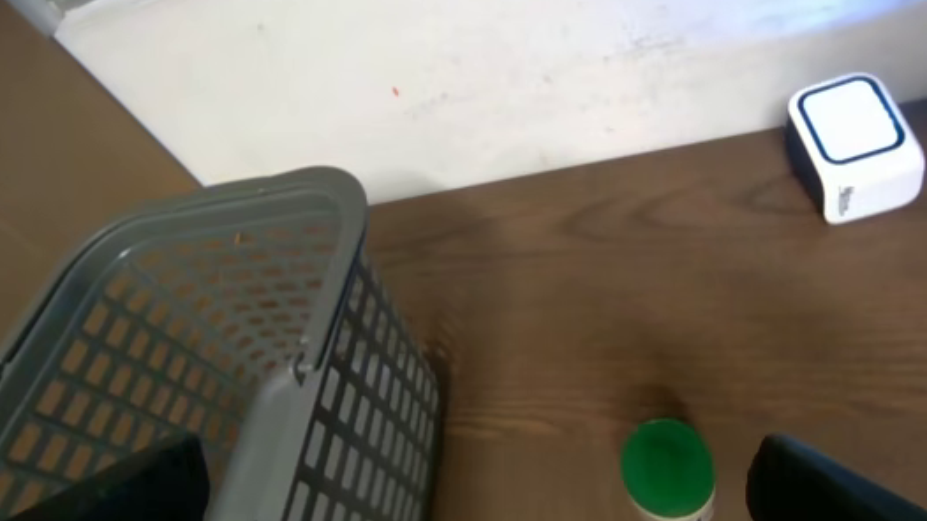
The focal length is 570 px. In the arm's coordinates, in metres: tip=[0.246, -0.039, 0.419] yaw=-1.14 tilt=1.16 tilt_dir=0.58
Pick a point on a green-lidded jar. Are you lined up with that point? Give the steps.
Green-lidded jar: at (667, 456)
Spot straight below the gripper: below the image
Gap right in the image: about 0.038 m
Gap up in the image: about 0.120 m
Image right, in the arm's axes = (cos(yaw), sin(yaw)) = (cos(-1.14), sin(-1.14)) = (0.418, -0.909)
Image up, in the arm's axes = (-sin(yaw), cos(yaw)) = (0.909, 0.418)
Move = gap right * image right + gap up * image up = 0.038 * (0.418, -0.909) + 0.120 * (0.909, 0.418) = (0.125, 0.016) m
Target = tip + move = (0.246, -0.039) + (0.125, 0.016) = (0.371, -0.023) m
Distance to move = sqrt(0.125^2 + 0.016^2) = 0.126 m
Lined up (within 0.02 m)? 0.126 >= 0.02, so no
